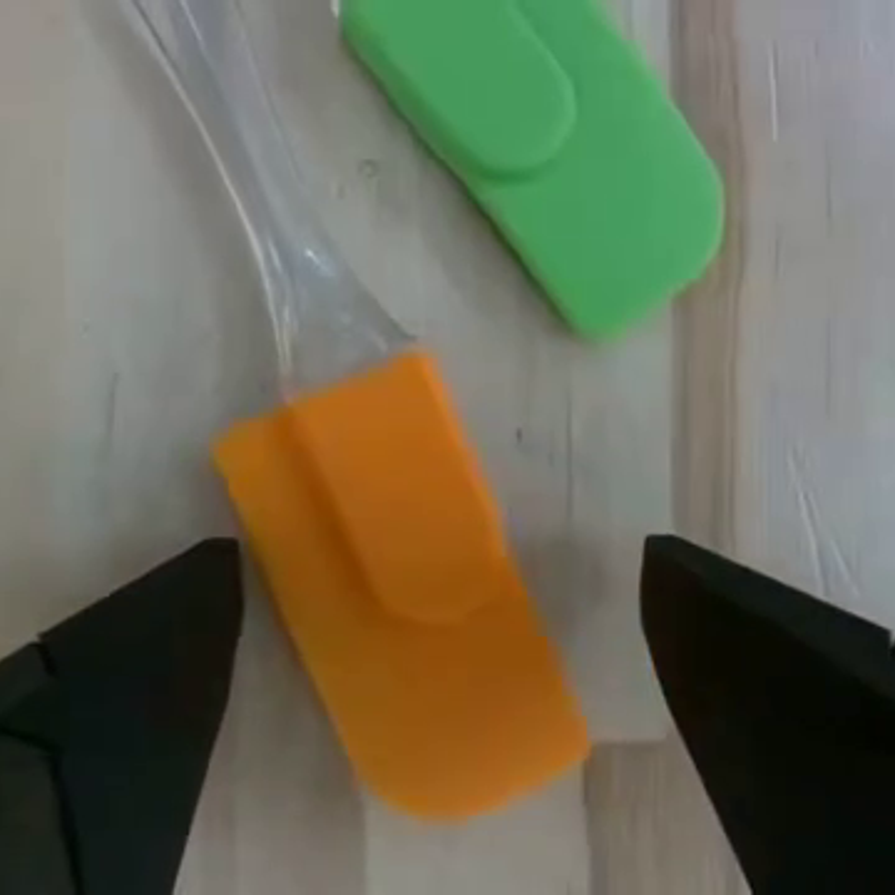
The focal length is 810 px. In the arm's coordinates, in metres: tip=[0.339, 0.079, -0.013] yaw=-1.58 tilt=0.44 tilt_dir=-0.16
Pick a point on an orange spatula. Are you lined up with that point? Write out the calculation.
Orange spatula: pixel (356, 488)
Going straight down, the gripper lands at: (463, 582)
Gap right in the picture ≈ -0.014 m
Gap up in the picture ≈ 0.012 m
Picture right, in the arm's axes = (cos(yaw), sin(yaw)) = (cos(-1.58), sin(-1.58)) = (-0.009, -1.000)
Picture up, in the arm's axes = (-sin(yaw), cos(yaw)) = (1.000, -0.009)
Move = gap right × picture right + gap up × picture up = -0.014 × (-0.009, -1.000) + 0.012 × (1.000, -0.009) = (0.012, 0.014) m
Goal = tip + move = (0.339, 0.079) + (0.012, 0.014) = (0.351, 0.093) m
Length of the move = √(0.012² + 0.014²) = 0.018 m
Lined up (within 0.02 m)? 0.018 < 0.02, so yes
